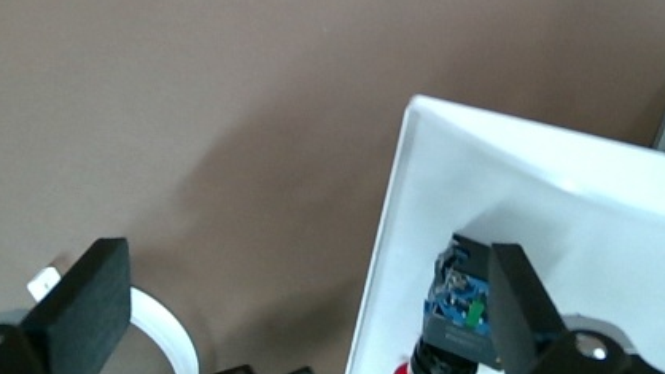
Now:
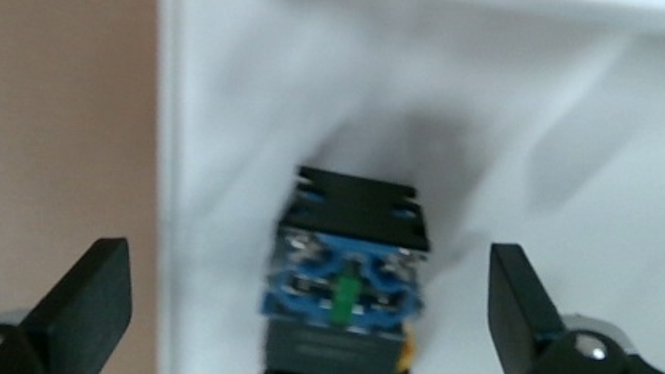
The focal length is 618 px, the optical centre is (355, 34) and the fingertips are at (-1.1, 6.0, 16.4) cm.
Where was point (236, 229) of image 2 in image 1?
[419, 264]
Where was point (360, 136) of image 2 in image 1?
[491, 222]
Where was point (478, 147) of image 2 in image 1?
[565, 243]
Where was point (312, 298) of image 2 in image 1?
[457, 309]
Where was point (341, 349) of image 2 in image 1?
[469, 340]
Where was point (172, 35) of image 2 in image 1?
[407, 159]
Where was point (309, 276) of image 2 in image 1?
[457, 297]
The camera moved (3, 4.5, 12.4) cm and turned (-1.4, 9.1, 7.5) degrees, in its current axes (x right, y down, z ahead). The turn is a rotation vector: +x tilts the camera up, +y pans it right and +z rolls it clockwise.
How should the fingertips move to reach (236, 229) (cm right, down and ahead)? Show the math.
Match in image 1: (419, 264)
Lens distortion: small
Corrected for the turn = (419, 264) rotated by (1.4, -9.1, -7.5) degrees = (349, 242)
Parallax in x = 349 - 236 = 113 px
Pixels from centre = 349 - 355 = -6 px
Depth = (focal length * move right - pixels from centre * move ahead) / parallax = (618 * 3 - (-6) * 12.4) / 113 = (1854 - (-74.4)) / 113 = 1928.4 / 113 = 17.1 cm
Right of the camera = (x - centre x) * depth / focal length = (236 - 355) * 17.1 / 618 = -3.3 cm
Down from the camera = (y - centre y) * depth / focal length = (229 - 34) * 17.1 / 618 = 5.4 cm
From the fingertips = (right, down, depth) - fingertips = (-3.3, 5.4, 17.1) - (-1.1, 6.0, 16.4) = (-2.2, -0.6, 0.7) cm
Between the fingers? maybe
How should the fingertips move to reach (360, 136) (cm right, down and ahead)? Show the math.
Match in image 1: (491, 222)
Lens distortion: small
Corrected for the turn = (491, 222) rotated by (1.4, -9.1, -7.5) degrees = (412, 189)
Parallax in y = 189 - 136 = 53 px
Pixels from centre = 189 - 34 = 155 px
Depth = (focal length * move down - pixels from centre * move ahead) / parallax = (618 * 4.5 - 155 * 12.4) / 53 = (2781 - 1922) / 53 = 859 / 53 = 16.2 cm
Right of the camera = (x - centre x) * depth / focal length = (360 - 355) * 16.2 / 618 = 0.1 cm
Down from the camera = (y - centre y) * depth / focal length = (136 - 34) * 16.2 / 618 = 2.7 cm
From the fingertips = (right, down, depth) - fingertips = (0.1, 2.7, 16.2) - (-1.1, 6.0, 16.4) = (1.2, -3.3, -0.2) cm
Between the fingers? no
